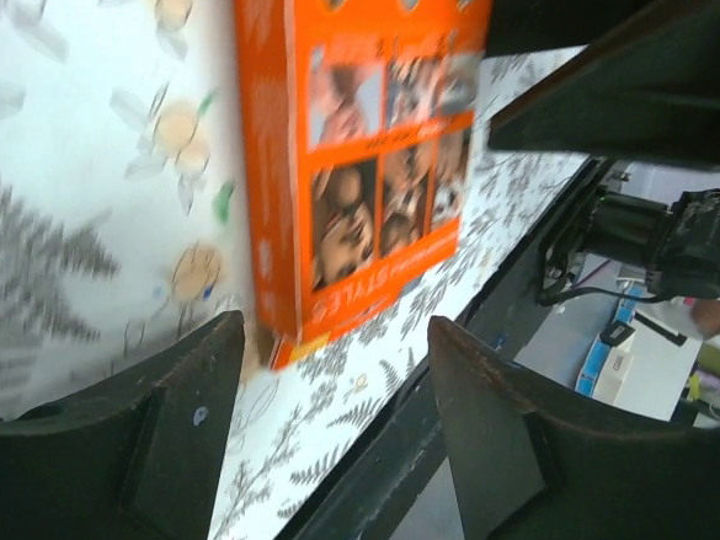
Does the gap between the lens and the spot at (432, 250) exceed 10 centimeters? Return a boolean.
True
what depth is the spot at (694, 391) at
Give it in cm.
266.4 centimeters
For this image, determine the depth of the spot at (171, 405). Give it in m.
0.087 meters
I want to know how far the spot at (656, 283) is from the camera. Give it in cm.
42.1 centimeters
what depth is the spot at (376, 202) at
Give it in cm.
16.2 centimeters
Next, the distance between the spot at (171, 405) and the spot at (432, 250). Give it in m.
0.139 meters
